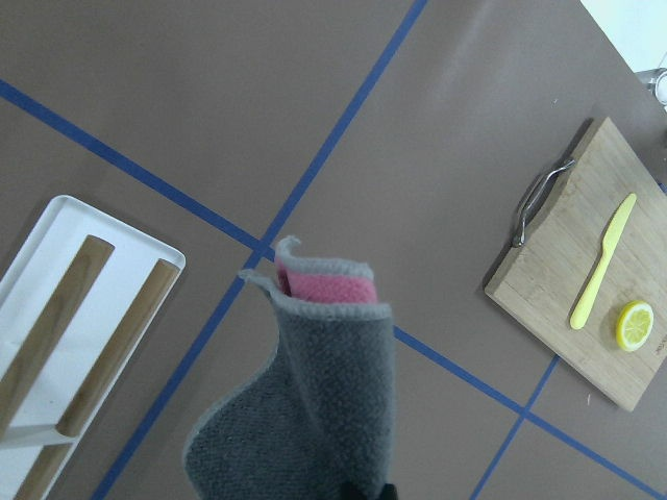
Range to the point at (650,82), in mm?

About 581 millimetres from the camera.

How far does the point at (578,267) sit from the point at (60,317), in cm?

Around 52.5 centimetres.

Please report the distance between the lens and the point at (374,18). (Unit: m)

I'd estimate 0.424 metres.

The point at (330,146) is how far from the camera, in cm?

That's 43.1 centimetres.

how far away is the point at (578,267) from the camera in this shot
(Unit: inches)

Approximately 22.0 inches.

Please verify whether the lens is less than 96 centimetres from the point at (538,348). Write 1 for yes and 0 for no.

1

